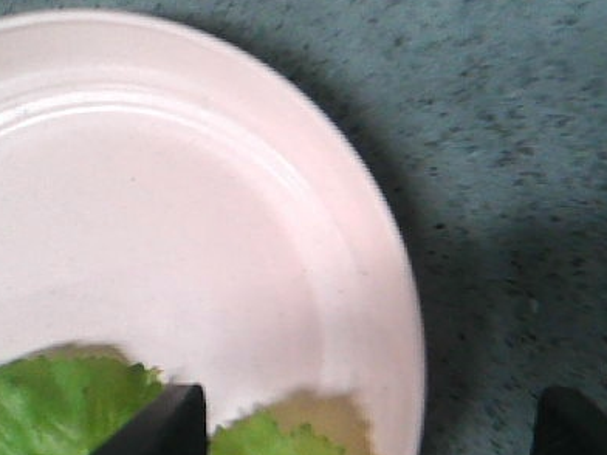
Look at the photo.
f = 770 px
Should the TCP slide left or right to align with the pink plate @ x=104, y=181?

left

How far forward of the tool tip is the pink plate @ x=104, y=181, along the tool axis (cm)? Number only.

12.9

